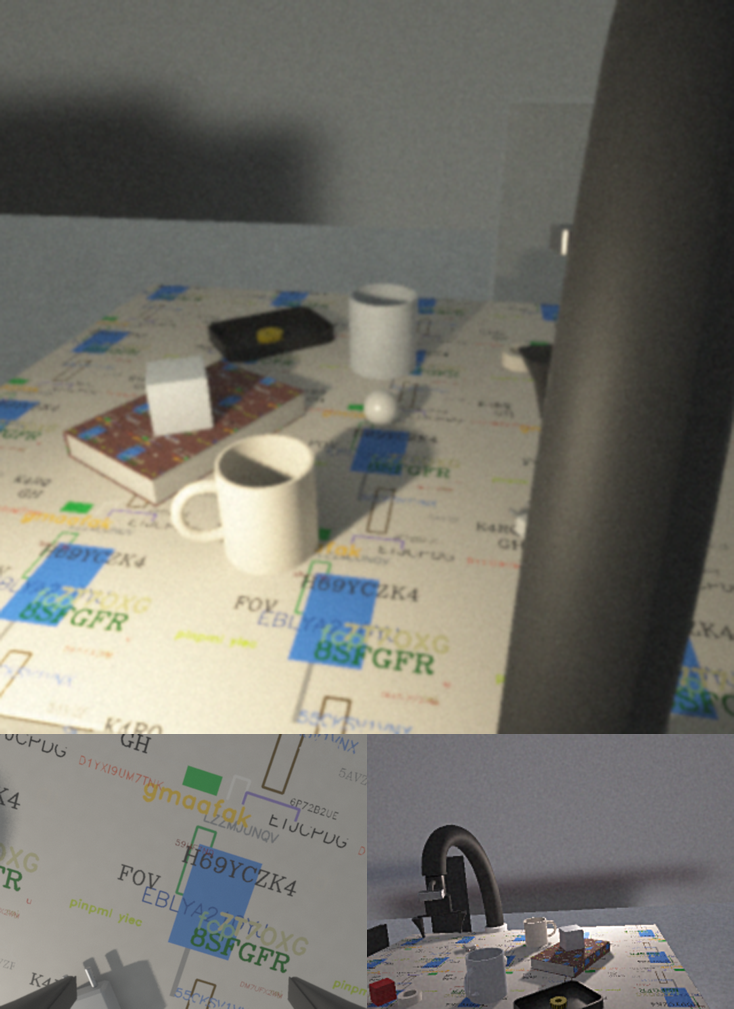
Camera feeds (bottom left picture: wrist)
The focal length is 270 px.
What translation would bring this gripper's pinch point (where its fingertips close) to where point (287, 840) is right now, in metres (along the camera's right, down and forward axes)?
(0.079, -0.083, 0.067)

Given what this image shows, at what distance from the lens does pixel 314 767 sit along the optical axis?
0.195m

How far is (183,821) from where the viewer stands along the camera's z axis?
0.656ft

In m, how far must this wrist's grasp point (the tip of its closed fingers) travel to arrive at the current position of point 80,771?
0.165

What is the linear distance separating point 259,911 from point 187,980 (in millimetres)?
80

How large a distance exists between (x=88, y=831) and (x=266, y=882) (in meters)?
0.142

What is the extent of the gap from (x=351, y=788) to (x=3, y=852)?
0.267 m

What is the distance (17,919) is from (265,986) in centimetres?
20.6

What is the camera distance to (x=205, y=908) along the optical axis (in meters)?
0.208

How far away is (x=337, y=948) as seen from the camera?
0.211m

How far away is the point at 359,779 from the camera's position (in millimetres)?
196

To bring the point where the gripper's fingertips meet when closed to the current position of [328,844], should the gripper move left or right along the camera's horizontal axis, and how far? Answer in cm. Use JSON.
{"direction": "right", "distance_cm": 11.0}

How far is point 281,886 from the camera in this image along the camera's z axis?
0.205 m

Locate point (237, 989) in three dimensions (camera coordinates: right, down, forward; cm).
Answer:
(4.4, 9.6, 21.5)

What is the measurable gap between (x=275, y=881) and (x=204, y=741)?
117 mm

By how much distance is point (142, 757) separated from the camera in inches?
7.67

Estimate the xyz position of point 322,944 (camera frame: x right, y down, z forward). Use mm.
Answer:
(110, 58, 210)

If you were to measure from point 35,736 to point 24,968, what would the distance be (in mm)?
180

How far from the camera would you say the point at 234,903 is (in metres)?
0.207

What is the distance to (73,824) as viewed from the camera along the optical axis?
7.91 inches

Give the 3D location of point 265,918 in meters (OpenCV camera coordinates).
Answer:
(0.065, 0.037, 0.208)
